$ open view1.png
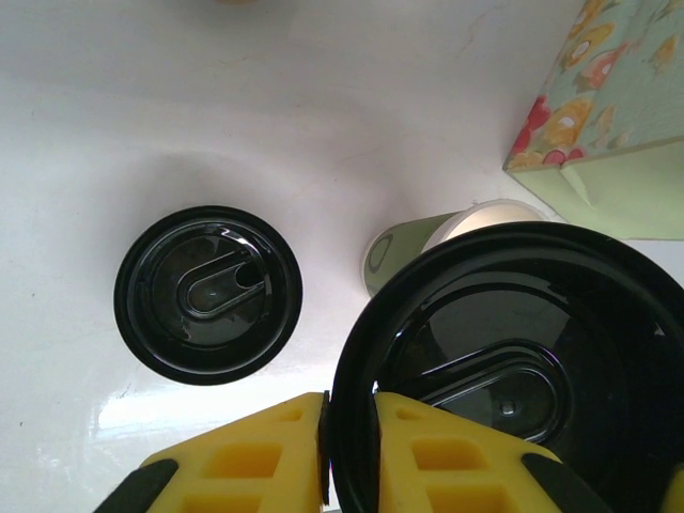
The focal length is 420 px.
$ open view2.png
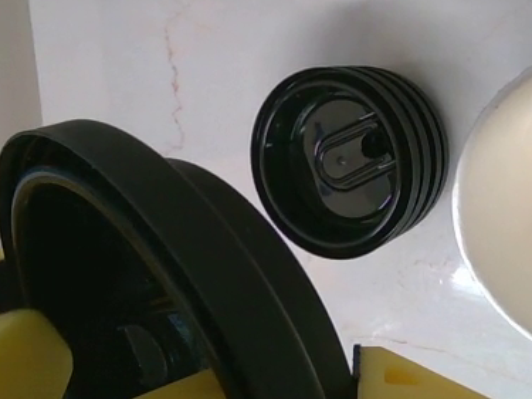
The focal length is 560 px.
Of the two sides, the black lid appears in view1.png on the left.
